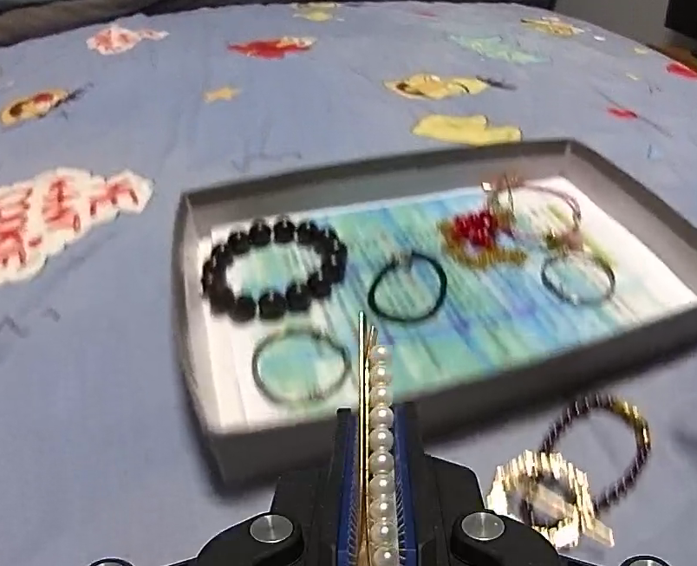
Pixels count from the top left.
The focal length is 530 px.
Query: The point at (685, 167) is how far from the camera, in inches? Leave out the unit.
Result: 17.2
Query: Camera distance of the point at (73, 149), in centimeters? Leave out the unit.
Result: 45.1
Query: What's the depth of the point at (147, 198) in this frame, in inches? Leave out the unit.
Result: 14.8
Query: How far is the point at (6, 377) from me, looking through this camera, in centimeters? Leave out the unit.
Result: 23.5
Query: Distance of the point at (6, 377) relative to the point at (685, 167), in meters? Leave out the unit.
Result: 0.568
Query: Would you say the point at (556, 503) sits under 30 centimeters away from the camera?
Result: Yes
